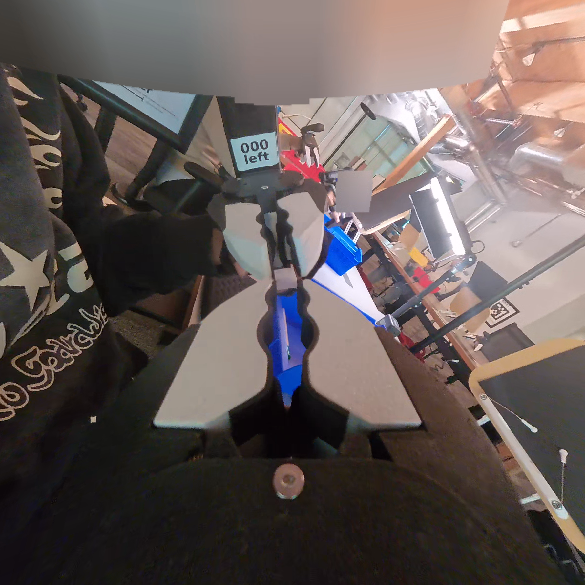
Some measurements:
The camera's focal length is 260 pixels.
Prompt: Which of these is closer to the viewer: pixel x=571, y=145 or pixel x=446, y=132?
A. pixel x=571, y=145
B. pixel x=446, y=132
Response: A

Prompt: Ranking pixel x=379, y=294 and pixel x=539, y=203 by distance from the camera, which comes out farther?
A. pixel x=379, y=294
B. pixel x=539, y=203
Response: B

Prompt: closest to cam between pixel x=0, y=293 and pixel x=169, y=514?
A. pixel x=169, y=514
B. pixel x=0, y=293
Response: A

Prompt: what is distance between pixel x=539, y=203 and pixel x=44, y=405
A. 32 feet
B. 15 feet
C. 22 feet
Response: C

